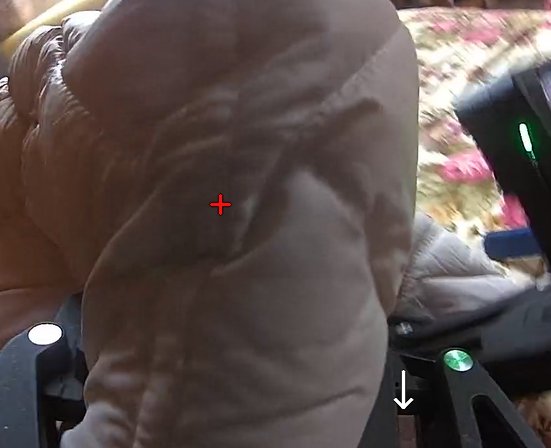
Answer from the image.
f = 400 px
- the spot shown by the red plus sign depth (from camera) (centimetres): 6.8
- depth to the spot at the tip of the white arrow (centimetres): 8.3
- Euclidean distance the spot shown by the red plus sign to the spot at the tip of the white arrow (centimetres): 6.4
